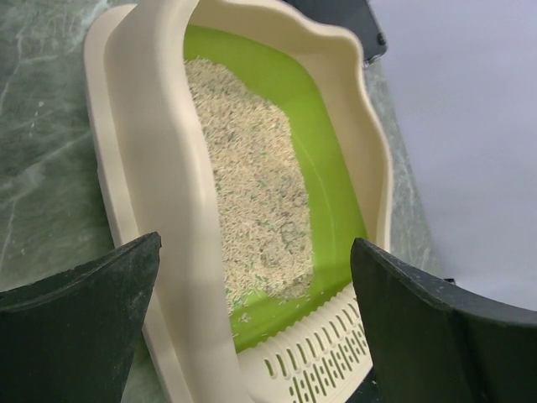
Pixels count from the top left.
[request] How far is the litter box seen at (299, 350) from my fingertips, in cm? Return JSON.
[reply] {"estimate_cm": 15.9}
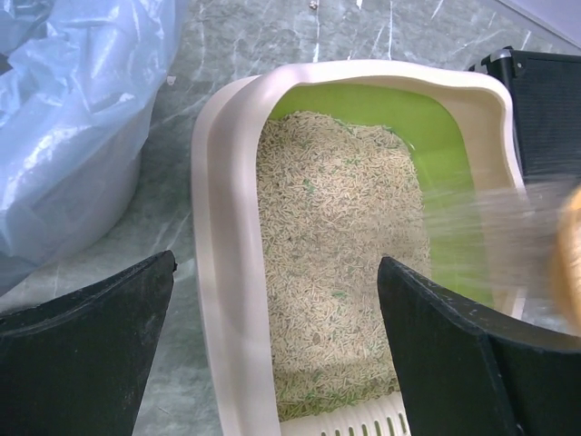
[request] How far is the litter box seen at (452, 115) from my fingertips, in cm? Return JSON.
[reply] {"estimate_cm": 26.8}
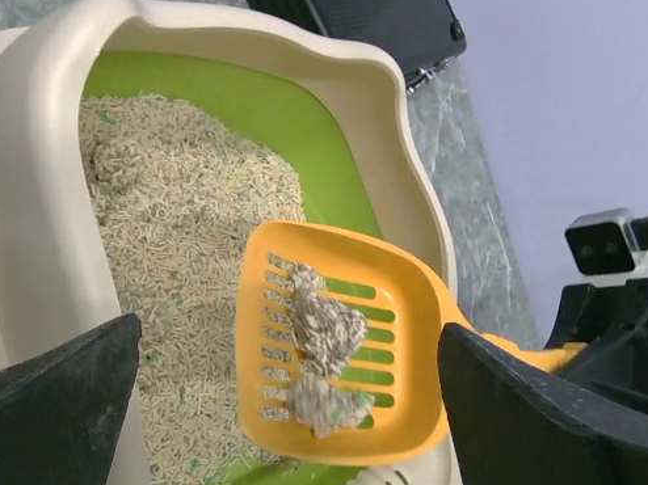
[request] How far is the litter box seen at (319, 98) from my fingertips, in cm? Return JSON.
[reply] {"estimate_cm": 27.2}
